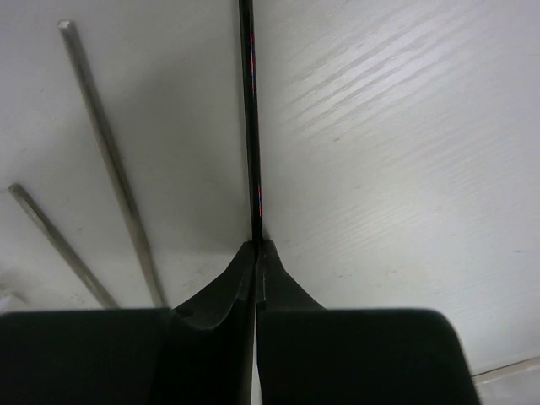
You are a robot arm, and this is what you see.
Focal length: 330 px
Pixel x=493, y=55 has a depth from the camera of 0.11 m.
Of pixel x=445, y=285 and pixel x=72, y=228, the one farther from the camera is pixel x=445, y=285.
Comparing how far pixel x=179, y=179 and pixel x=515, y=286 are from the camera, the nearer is pixel x=179, y=179.
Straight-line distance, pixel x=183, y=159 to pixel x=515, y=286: 0.20 m.
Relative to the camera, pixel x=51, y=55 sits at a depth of 0.10 m.
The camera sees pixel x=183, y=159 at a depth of 0.12 m.
